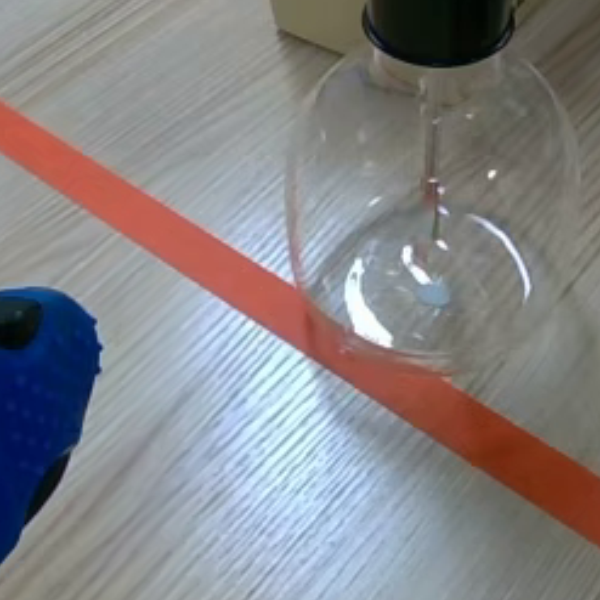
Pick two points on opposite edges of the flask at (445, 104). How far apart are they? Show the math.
Real size: about 7.5 cm
Edges: (310, 94), (562, 113)
Size in pixels = sqrt((562 - 310)^2 + (113 - 94)^2) = 253 px
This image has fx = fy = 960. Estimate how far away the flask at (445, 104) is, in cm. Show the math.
Distance = focal length * real size / size in pixels = 960 * 7.5 / 253 = 28.5 cm
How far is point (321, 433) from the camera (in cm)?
30.7
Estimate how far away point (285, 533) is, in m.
0.287
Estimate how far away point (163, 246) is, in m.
0.355
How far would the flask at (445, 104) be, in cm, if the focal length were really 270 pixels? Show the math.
Distance = focal length * real size / size in pixels = 270 * 7.5 / 253 = 8.0 cm
